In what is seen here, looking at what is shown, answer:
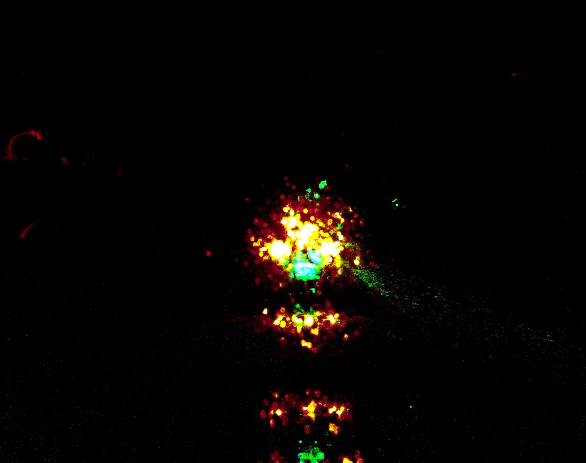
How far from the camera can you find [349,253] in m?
12.2

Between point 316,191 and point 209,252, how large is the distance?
37731mm

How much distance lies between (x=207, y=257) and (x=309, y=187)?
42398mm

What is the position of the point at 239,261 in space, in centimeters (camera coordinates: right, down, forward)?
(-300, 157, 1132)

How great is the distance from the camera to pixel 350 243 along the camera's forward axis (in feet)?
53.6

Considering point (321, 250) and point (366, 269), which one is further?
point (366, 269)

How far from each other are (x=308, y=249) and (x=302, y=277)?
0.75 metres

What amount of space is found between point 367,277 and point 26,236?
1530cm

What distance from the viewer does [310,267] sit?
5.77 m

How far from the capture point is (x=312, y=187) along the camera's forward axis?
170 ft

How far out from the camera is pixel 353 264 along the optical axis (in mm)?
8490

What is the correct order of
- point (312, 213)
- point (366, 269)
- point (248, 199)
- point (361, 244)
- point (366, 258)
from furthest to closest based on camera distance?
1. point (248, 199)
2. point (312, 213)
3. point (361, 244)
4. point (366, 258)
5. point (366, 269)

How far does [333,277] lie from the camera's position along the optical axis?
578cm

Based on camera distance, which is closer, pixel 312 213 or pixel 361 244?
pixel 361 244

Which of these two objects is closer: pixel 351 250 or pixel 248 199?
pixel 351 250

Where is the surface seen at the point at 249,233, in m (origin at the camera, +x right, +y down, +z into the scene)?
(-11.19, 0.79, 51.88)

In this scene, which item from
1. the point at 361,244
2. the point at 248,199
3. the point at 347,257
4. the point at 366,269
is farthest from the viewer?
the point at 248,199

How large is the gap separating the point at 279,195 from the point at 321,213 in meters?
10.7

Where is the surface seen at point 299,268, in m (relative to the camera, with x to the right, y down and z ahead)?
(0.06, 0.98, 5.77)

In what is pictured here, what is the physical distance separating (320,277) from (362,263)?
3548 mm

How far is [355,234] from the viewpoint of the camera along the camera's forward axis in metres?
16.4

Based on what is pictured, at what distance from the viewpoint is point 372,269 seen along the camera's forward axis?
7.41m

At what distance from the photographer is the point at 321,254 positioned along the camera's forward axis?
582 centimetres
